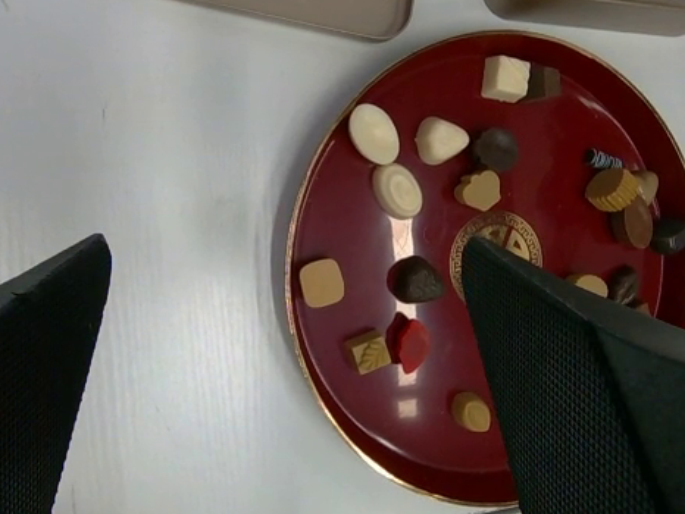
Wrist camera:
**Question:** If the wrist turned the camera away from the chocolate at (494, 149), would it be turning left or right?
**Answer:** left

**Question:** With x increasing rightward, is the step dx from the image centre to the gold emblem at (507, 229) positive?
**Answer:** yes

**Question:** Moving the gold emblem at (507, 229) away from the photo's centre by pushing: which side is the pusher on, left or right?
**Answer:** left

